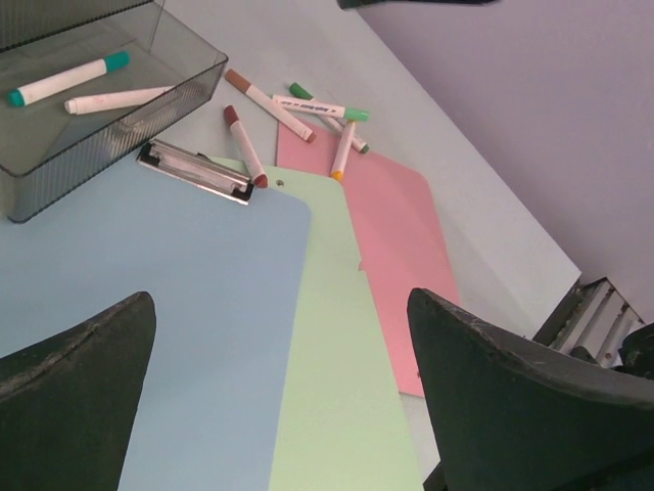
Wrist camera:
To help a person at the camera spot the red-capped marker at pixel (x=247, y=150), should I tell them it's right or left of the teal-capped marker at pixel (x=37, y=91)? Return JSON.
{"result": "right"}

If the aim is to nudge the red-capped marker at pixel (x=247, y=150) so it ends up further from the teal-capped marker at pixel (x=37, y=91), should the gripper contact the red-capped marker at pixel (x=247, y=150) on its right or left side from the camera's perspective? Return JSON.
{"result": "left"}

